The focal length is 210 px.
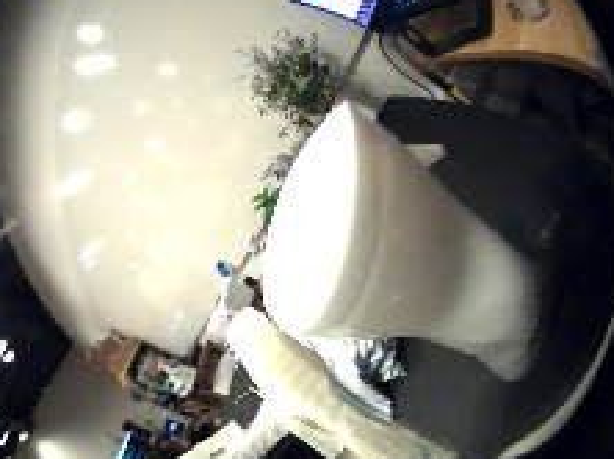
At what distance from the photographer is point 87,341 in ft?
7.247

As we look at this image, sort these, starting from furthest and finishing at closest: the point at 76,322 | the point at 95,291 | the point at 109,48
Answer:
the point at 76,322
the point at 95,291
the point at 109,48

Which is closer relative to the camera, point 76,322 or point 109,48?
point 109,48

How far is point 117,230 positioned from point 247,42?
3.966ft

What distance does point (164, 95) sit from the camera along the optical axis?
555mm

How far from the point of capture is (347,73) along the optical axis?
0.586m

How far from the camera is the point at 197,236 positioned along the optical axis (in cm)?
93.6

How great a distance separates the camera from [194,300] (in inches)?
48.49

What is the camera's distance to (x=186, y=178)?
0.758 metres

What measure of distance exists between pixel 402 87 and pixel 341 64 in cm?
23.1

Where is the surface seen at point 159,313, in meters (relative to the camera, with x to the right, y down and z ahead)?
(-1.136, 0.729, 1.354)

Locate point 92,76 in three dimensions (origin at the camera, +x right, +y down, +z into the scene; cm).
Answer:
(-90.0, -67.1, 42.9)

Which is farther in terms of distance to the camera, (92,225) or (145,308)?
(145,308)

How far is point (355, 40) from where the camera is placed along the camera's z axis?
1.713 ft

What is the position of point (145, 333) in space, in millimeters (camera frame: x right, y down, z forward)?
(-1519, 1111, 1566)

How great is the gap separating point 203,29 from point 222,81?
0.211 meters

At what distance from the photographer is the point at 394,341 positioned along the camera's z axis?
0.270m

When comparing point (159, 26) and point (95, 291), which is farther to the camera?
point (95, 291)

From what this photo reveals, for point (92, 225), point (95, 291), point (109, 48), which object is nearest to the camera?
point (109, 48)

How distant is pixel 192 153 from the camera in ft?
2.297

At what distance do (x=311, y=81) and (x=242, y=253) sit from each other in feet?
2.640

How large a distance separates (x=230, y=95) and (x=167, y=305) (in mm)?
1475

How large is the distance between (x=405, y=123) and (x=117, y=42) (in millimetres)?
1083
